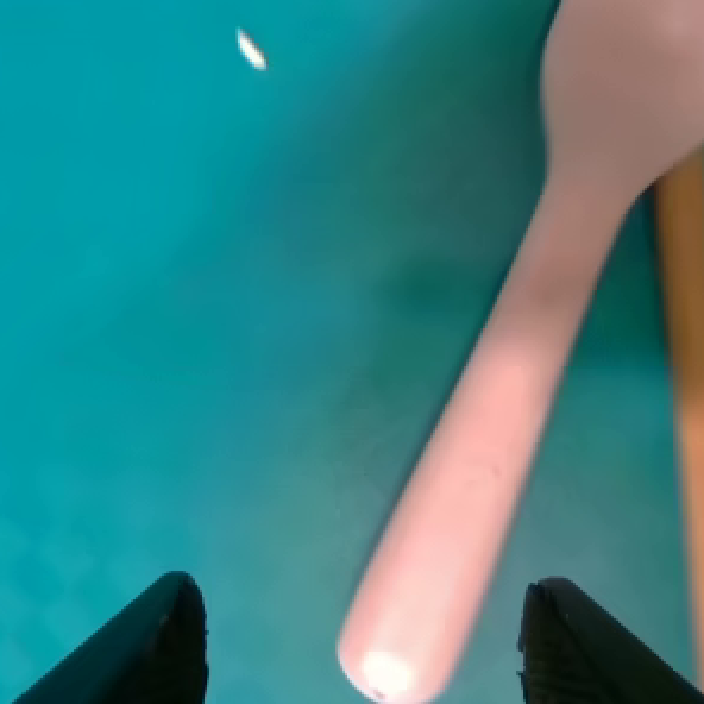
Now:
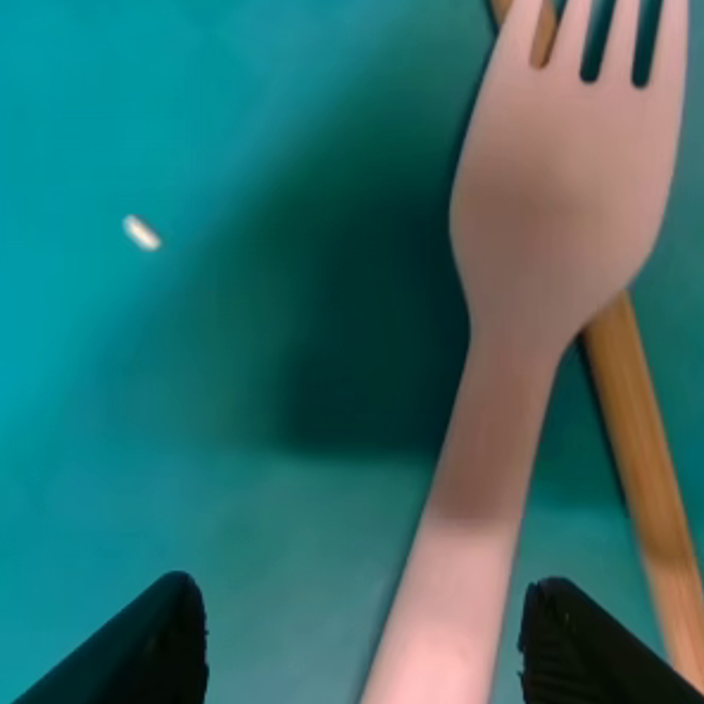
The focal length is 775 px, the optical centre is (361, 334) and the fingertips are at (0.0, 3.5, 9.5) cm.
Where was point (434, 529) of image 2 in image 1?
[485, 351]
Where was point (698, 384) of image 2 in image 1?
out of view
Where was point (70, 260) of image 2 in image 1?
[187, 72]
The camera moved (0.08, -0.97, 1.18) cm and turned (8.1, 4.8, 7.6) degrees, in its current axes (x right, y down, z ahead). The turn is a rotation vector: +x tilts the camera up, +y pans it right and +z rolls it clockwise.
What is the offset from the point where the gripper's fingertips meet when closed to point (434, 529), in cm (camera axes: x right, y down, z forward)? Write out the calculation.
In image 1: (485, 351)
Lens distortion: small
With the camera's turn undone = (485, 351) rotated by (-8.1, -4.8, -7.6) degrees = (429, 448)
Disparity in y = 448 − 529 = -81 px
Pixels from centre = 448 − 334 = 114 px
Depth = (focal length × move down − pixels from centre × move ahead) ÷ disparity = (775 × (-0.97) − 114 × 1.18) ÷ (-81) = (-751.75 − 134.52) ÷ (-81) = -886.27 ÷ (-81) = 10.9 cm
Right of the camera = (x − centre x) × depth ÷ focal length = (434 − 361) × 10.9 ÷ 775 = 1.0 cm
Down from the camera = (y − centre y) × depth ÷ focal length = (529 − 334) × 10.9 ÷ 775 = 2.7 cm
From the fingertips = (right, down, depth) − fingertips = (1.0, 2.7, 10.9) − (0.0, 3.5, 9.5) = (1.0, -0.8, 1.4) cm
Between the fingers? no
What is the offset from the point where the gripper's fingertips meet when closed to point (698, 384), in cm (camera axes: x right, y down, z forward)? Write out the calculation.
In image 1: out of view, so can't triangulate
Depth by eye ≈ 11.1 cm
Right of the camera = (x − centre x) × depth ÷ focal length = (698 − 361) × 11.1 ÷ 775 = 4.8 cm
Down from the camera = (y − centre y) × depth ÷ focal length = (384 − 334) × 11.1 ÷ 775 = 0.7 cm
From the fingertips = (right, down, depth) − fingertips = (4.8, 0.7, 11.1) − (0.0, 3.5, 9.5) = (4.8, -2.8, 1.6) cm
Between the fingers? no
